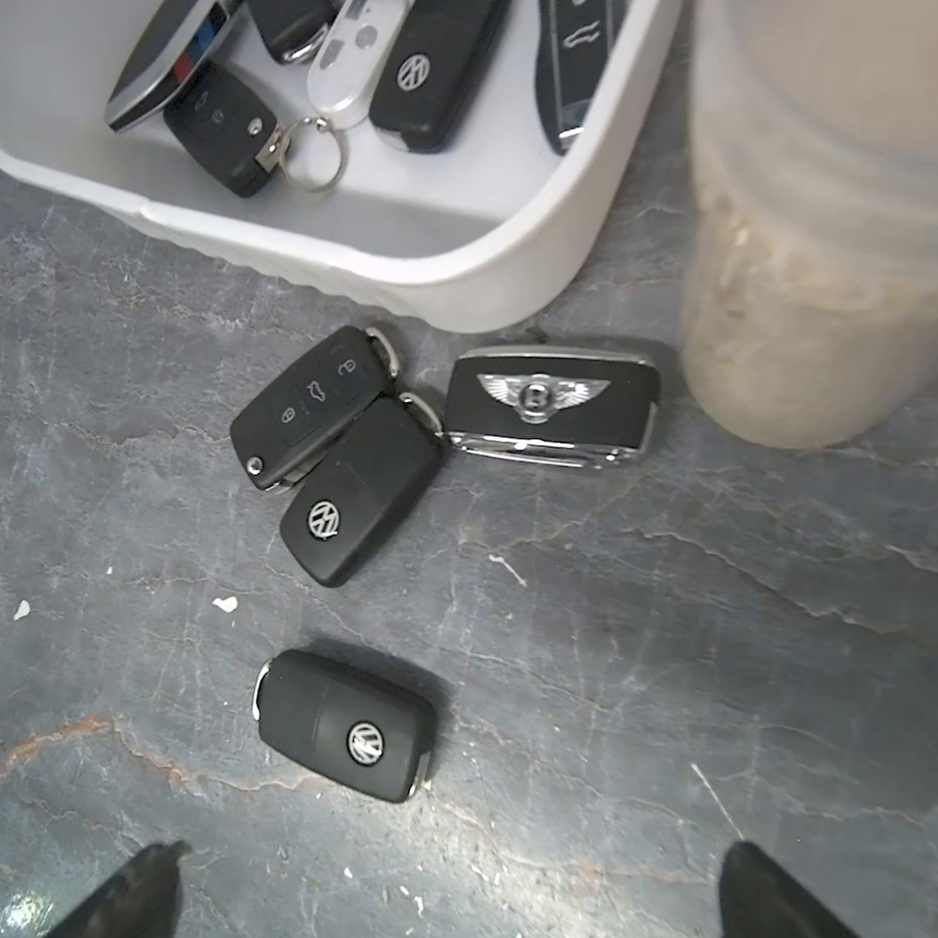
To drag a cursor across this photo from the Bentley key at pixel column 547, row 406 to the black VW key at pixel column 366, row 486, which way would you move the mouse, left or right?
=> left
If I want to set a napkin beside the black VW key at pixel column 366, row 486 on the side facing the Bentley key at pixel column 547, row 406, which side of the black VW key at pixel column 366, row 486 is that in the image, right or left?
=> right
